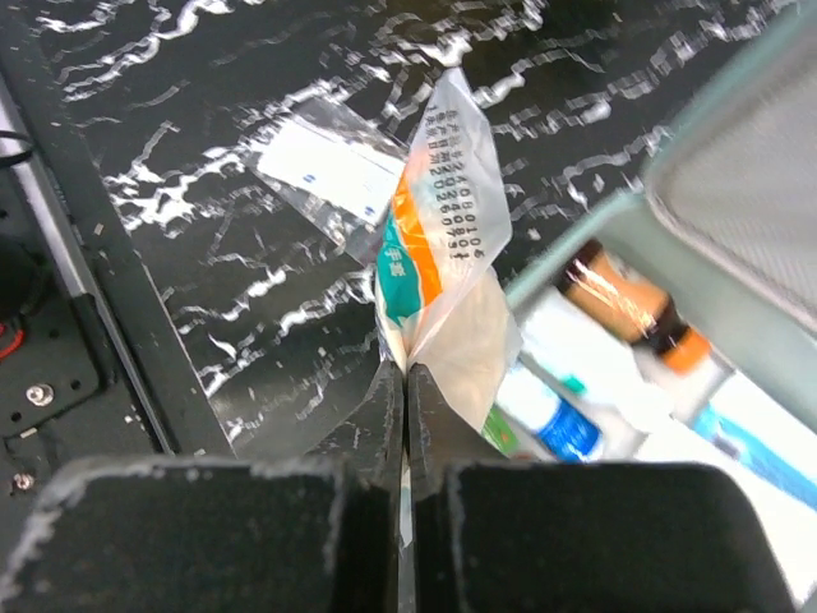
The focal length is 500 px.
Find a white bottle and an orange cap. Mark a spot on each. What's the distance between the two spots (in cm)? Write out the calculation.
White bottle: pixel (585, 358), depth ≈ 30.0 cm
Orange cap: pixel (682, 358), depth ≈ 31.0 cm
Difference in the image plane ≈ 6.5 cm
Depth difference = 31.0 - 30.0 = 1.0 cm
Total distance = √(difference in the image plane² + depth difference²) = √(6.5² + 1.0²) = 6.6 cm
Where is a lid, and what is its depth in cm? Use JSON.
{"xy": [730, 185], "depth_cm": 23.4}
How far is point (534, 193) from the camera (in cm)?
37.9
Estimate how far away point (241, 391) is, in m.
0.336
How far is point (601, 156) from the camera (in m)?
0.389
